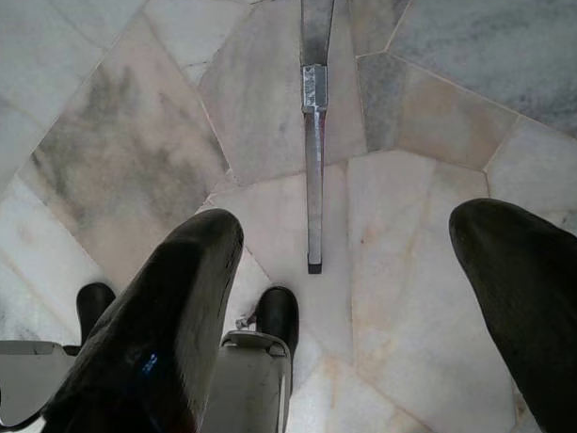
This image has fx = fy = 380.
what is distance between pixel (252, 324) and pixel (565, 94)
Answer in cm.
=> Approx. 65.1 centimetres.
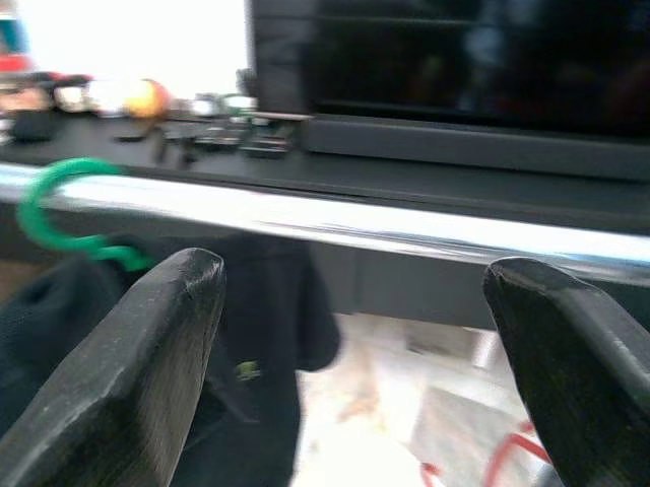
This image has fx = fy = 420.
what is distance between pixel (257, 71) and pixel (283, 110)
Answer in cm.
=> Approx. 10.6 centimetres.
